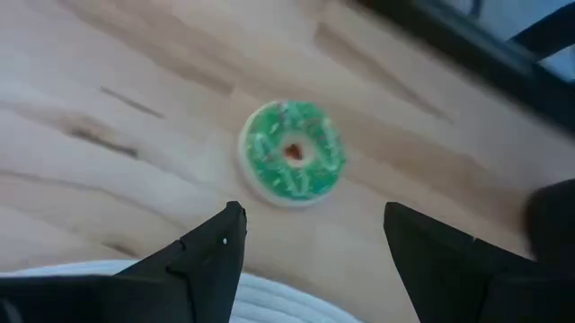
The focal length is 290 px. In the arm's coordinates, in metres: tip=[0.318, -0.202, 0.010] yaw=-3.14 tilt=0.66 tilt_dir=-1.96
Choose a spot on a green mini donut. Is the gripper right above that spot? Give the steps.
Green mini donut: pixel (292, 153)
Spot straight below the gripper: (291, 218)
Offset right in the image ≈ -0.004 m
Offset up in the image ≈ 0.027 m
Image right, in the arm's axes = (cos(yaw), sin(yaw)) = (cos(-3.14), sin(-3.14)) = (-1.000, -0.002)
Image up, in the arm's axes = (-sin(yaw), cos(yaw)) = (0.002, -1.000)
Move = offset right * image right + offset up * image up = -0.004 * (-1.000, -0.002) + 0.027 * (0.002, -1.000) = (0.004, -0.027) m
Target = tip + move = (0.318, -0.202) + (0.004, -0.027) = (0.322, -0.229) m
Length of the move = sqrt(0.004^2 + (-0.027)^2) = 0.027 m
Lined up (within 0.02 m)? 0.027 >= 0.02, so no
